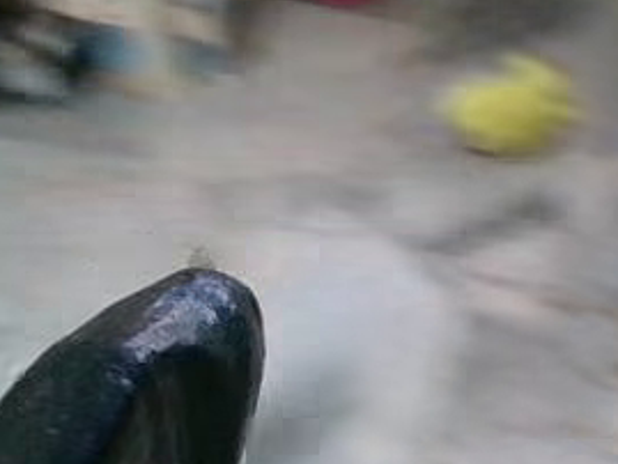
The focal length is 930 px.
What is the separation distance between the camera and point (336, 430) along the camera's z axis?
3.316 ft

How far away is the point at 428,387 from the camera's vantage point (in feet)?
3.407

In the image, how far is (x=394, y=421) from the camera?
1.009 meters

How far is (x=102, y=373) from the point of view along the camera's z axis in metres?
0.075

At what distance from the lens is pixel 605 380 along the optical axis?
100.4 centimetres

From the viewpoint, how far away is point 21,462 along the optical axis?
67 mm

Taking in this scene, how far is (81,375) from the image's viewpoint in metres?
0.075

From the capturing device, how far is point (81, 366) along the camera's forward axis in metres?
0.076
